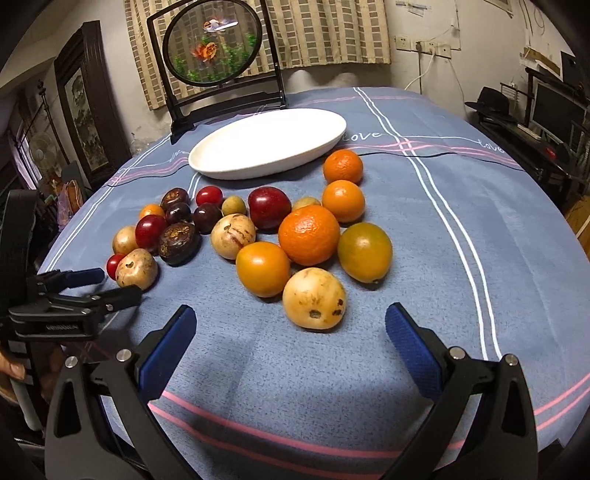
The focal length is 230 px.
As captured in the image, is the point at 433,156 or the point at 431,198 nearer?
the point at 431,198

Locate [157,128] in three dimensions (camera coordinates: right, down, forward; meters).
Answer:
(-0.953, -0.798, 1.252)

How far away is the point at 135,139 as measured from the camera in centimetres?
130.4

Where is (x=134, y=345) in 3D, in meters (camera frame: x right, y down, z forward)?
(-0.126, 0.083, 0.135)

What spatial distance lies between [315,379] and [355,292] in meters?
0.066

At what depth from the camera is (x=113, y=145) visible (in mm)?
1153

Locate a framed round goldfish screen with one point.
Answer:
(212, 42)

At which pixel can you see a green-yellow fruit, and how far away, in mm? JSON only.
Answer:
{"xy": [364, 252], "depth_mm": 136}

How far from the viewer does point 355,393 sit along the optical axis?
0.098 metres

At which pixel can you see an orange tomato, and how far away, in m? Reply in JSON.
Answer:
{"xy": [262, 269], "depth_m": 0.141}

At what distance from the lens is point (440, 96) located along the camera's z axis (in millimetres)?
877

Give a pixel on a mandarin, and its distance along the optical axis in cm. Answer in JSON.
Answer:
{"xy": [309, 234], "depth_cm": 15.0}

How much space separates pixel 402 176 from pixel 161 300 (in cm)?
28.1

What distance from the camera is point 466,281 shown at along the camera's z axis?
0.129 m

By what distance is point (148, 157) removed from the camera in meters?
0.501

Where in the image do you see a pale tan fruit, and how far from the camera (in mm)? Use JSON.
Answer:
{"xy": [313, 297], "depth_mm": 119}

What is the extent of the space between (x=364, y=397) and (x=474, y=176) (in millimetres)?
278

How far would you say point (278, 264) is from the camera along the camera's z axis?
14.3 centimetres

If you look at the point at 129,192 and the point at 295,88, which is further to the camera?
the point at 295,88

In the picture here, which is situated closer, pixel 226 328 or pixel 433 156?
pixel 226 328

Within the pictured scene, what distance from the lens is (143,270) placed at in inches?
6.81

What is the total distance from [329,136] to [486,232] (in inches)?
10.43
